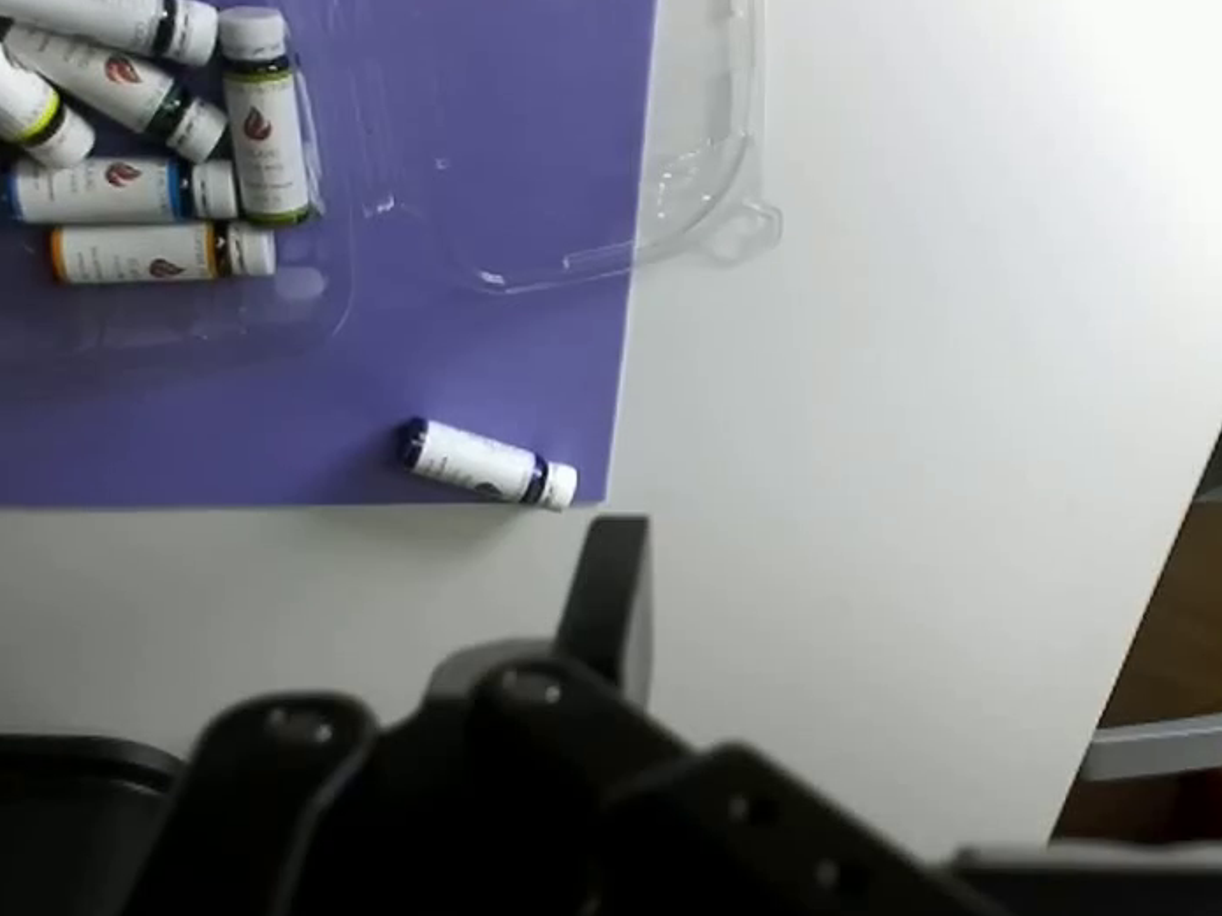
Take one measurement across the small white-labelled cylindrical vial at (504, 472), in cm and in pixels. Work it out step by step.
Real span ≈ 8.0 cm
Endpoints: (400, 441), (573, 494)
Apparent span = √((573 − 400)² + (494 − 441)²) = 181 px
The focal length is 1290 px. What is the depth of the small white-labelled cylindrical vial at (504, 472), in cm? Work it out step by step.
Depth = focal length × real span / apparent span = 1290 × 8.0 / 181 = 57.0 cm
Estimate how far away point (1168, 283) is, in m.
0.64
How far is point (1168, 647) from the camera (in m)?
2.13
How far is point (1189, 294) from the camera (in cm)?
64.5
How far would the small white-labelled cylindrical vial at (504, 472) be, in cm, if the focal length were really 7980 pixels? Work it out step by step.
Depth = focal length × real span / apparent span = 7980 × 8.0 / 181 = 352.7 cm
